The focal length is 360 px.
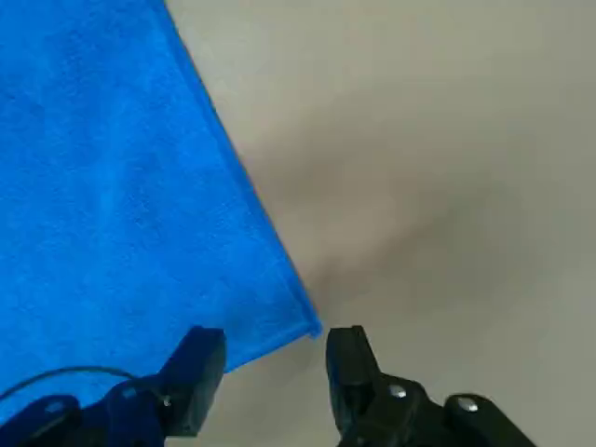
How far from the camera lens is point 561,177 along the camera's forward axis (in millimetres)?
169

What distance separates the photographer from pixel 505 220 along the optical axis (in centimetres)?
17.5

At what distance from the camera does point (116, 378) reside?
193 millimetres

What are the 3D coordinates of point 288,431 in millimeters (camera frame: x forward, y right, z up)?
(208, -7, -119)

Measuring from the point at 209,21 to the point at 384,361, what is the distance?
0.608 ft

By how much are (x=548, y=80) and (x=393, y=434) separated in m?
0.16

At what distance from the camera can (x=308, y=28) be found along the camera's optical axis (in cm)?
14.9

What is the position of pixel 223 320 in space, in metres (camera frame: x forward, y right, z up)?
(0.185, -0.040, -0.048)

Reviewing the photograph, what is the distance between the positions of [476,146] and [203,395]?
151 mm

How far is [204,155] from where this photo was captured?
0.529 ft

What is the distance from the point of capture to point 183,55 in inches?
5.87

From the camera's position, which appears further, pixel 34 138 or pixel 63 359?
pixel 63 359

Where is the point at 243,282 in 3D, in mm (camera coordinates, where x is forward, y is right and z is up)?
(179, -29, -27)

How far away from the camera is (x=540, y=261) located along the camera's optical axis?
0.18 metres

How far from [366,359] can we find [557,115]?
0.462ft

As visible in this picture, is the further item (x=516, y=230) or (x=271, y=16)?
(x=516, y=230)

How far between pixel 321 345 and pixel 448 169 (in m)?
0.11

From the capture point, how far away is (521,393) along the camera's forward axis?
0.674ft

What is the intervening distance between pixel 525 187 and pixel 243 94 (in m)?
0.14

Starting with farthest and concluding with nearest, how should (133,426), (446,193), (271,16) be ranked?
(446,193), (271,16), (133,426)

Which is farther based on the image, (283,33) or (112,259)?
(112,259)

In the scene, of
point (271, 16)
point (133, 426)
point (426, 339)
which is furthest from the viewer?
point (426, 339)

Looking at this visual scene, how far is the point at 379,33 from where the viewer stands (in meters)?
0.15
